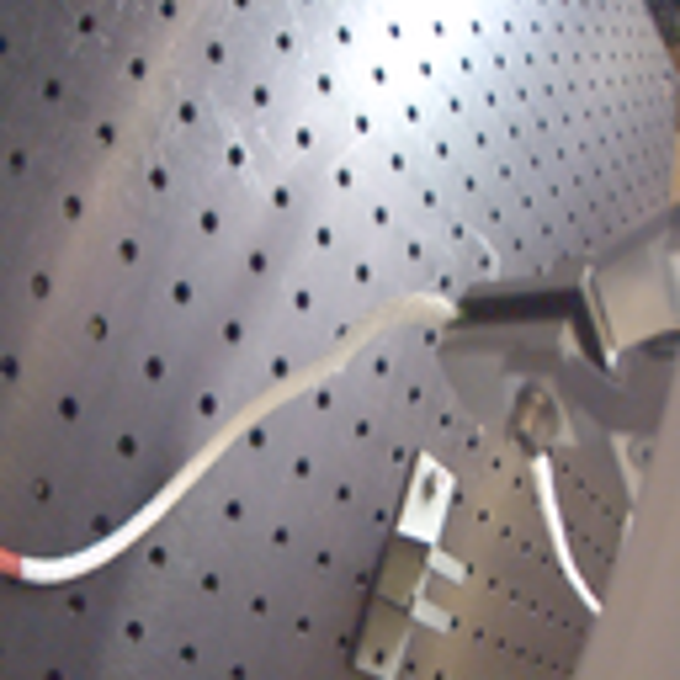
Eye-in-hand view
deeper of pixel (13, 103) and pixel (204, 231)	pixel (204, 231)
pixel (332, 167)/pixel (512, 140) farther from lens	pixel (512, 140)
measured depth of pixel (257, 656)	23 cm
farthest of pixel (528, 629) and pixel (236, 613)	pixel (528, 629)
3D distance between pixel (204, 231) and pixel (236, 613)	12 cm
